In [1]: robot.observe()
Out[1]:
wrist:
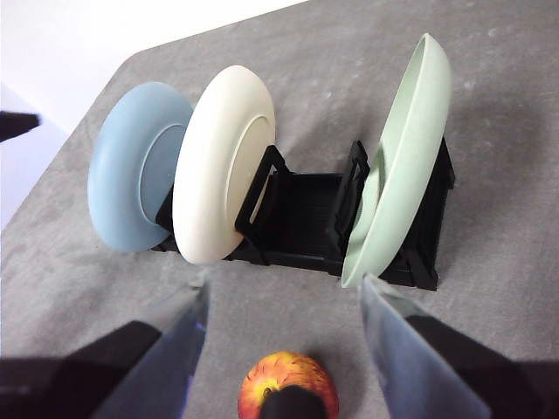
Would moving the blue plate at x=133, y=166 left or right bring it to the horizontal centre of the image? right
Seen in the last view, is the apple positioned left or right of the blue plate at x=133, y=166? right
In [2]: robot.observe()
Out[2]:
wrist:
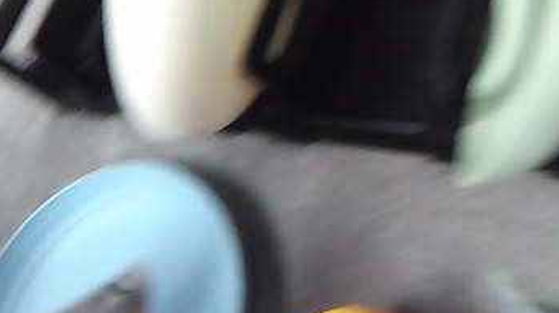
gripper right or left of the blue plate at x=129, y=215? right
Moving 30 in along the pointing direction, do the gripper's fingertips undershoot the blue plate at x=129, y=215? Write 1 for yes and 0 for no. 0
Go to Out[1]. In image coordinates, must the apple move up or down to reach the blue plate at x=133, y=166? up
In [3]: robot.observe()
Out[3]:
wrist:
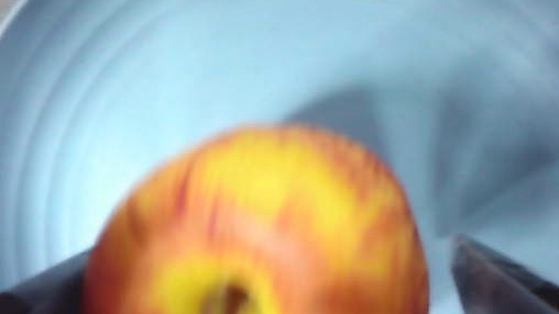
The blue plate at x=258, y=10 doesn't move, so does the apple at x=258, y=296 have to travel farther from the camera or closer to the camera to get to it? farther
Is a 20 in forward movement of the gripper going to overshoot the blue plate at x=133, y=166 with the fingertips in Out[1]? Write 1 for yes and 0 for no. 1
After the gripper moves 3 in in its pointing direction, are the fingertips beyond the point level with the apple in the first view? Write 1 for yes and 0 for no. 0
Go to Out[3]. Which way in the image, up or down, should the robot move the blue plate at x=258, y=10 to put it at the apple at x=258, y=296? down
